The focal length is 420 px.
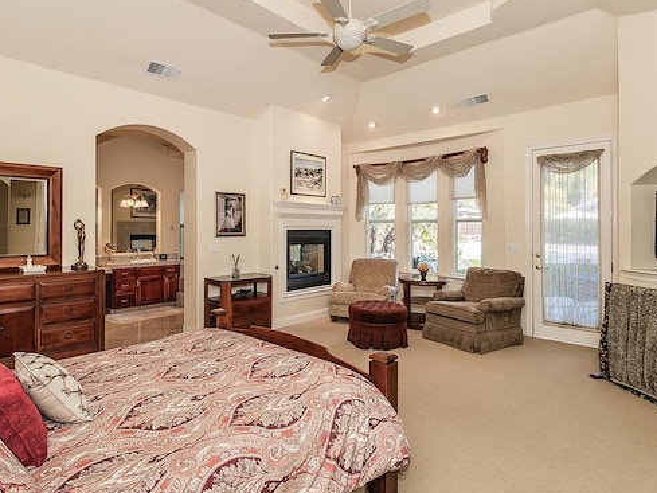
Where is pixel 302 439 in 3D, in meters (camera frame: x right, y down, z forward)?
(-0.10, 0.76, 1.66)

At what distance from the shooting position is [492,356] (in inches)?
186

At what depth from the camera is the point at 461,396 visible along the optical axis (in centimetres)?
361

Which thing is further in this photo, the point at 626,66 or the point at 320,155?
the point at 320,155

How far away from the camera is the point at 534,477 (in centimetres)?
250

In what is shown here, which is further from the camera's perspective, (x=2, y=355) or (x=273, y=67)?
(x=273, y=67)

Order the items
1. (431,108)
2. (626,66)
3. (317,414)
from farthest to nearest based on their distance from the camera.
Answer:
(431,108) → (626,66) → (317,414)

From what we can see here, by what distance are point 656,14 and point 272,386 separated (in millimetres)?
4272

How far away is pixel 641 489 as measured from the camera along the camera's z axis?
7.98 feet

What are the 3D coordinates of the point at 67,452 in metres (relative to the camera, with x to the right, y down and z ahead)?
(-0.95, 0.74, 1.47)

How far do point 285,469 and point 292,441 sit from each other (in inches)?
4.3

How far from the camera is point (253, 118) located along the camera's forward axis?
18.8 ft

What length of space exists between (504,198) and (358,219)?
2409 millimetres

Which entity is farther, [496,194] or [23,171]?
[496,194]

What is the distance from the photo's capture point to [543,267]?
5.51m

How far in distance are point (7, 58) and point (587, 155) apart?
613 centimetres

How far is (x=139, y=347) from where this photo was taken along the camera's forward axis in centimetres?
259

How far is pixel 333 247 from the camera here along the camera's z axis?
6.69m

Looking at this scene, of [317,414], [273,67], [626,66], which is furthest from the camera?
[273,67]

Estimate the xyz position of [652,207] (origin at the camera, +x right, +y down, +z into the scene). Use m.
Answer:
(3.02, -0.37, 4.13)

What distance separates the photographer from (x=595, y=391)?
3.82 metres

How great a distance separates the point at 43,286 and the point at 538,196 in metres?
5.59

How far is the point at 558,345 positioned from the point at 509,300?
2.88ft
